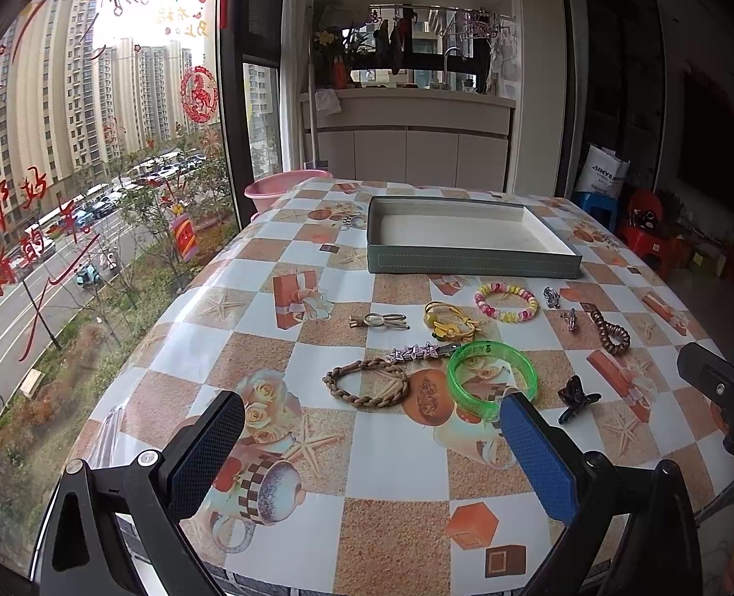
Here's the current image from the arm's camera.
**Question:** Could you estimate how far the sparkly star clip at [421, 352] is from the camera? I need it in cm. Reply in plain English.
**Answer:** I'd say 24.8 centimetres.

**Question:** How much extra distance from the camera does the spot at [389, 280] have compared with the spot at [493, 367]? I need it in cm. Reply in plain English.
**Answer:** 11.4 centimetres.

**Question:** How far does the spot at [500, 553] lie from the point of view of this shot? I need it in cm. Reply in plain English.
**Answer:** I'd estimate 11.6 centimetres.

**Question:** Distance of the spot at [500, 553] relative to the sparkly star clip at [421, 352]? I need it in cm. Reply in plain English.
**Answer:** About 16.9 centimetres, straight-line.

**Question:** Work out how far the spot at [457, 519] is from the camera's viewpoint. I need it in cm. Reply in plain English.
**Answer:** It's about 13.9 centimetres away.

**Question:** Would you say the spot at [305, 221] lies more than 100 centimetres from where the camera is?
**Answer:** No.

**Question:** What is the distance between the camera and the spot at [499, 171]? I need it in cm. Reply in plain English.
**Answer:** About 153.7 centimetres.

